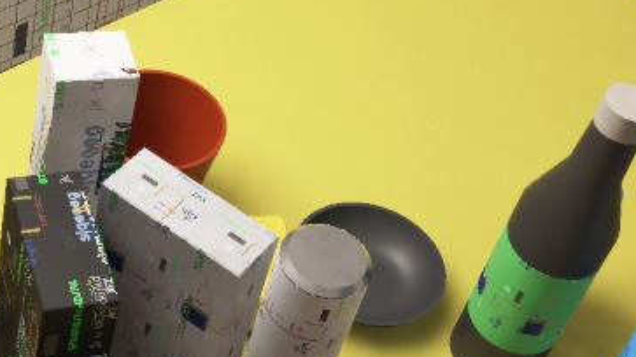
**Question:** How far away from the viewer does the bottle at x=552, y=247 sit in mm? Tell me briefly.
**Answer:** 817 millimetres or so.

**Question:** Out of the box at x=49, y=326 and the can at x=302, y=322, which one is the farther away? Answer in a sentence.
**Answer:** The can lies farther out.

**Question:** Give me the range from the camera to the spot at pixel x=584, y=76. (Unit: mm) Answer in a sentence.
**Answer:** It's about 1152 millimetres away.

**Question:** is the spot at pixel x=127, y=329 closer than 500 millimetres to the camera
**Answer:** No

